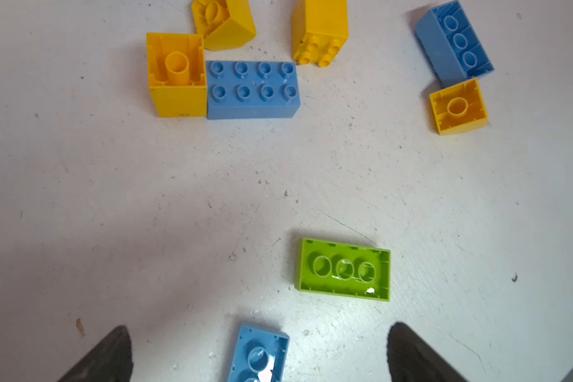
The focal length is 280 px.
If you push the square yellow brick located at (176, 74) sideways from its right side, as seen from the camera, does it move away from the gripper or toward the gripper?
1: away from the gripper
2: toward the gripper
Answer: 1
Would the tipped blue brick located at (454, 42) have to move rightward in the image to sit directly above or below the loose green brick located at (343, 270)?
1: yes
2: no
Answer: 2
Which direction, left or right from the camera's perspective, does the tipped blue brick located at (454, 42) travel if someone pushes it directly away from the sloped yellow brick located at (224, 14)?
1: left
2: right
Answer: 2
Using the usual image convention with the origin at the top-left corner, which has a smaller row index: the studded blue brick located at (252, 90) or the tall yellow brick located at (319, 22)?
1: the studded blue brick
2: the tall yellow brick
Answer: 2
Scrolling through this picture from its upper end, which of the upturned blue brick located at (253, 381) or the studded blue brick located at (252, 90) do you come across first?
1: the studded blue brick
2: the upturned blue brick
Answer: 1
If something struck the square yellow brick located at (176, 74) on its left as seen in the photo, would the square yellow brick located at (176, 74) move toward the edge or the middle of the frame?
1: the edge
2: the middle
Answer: 2
